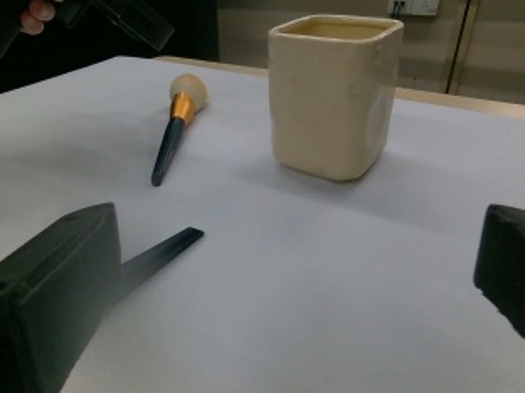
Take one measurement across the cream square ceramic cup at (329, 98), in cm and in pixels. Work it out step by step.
Actual size ~ 13.3 cm
Edge pixels: (324, 177), (336, 15)
Apparent size = sqrt((336 - 324)**2 + (177 - 15)**2) = 162 px
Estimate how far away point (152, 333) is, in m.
0.186
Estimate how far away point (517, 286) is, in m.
0.078
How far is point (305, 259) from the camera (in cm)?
22.4
